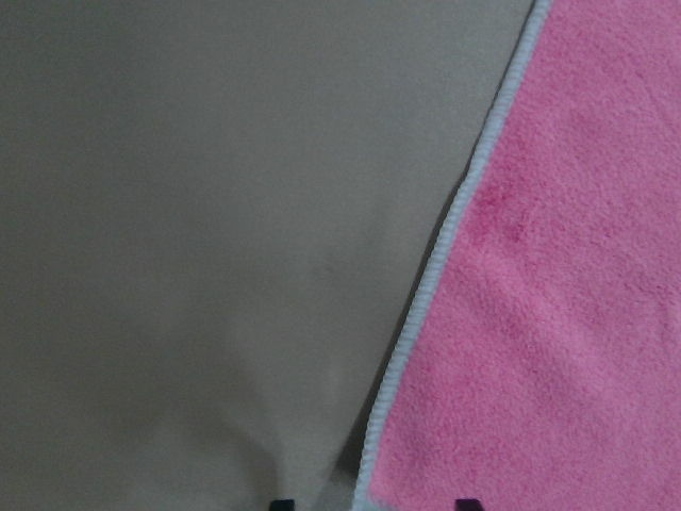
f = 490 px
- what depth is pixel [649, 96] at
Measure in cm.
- 20.4 centimeters
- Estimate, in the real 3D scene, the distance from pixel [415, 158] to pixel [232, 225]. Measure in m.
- 0.068 meters
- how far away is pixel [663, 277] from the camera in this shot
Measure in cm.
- 20.4 centimeters
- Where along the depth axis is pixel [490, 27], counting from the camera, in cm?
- 18.4 centimeters
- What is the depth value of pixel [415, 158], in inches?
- 6.9 inches
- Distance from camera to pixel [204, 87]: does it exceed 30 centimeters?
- no
